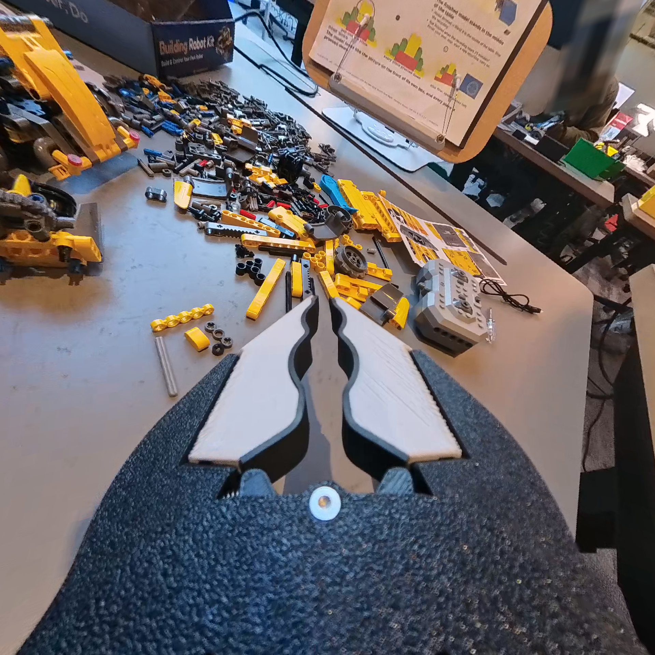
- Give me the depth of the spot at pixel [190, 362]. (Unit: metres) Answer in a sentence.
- The spot at pixel [190, 362] lies at roughly 0.170 m from the camera.
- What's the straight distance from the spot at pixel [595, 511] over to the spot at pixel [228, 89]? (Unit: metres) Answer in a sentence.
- The distance of the spot at pixel [595, 511] from the spot at pixel [228, 89] is about 0.719 m.
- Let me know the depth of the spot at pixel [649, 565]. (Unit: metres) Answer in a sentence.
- The photo places the spot at pixel [649, 565] at a depth of 0.176 m.
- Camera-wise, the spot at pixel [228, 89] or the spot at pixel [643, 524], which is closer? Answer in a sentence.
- Of the spot at pixel [228, 89] and the spot at pixel [643, 524], the shallower in depth is the spot at pixel [643, 524].
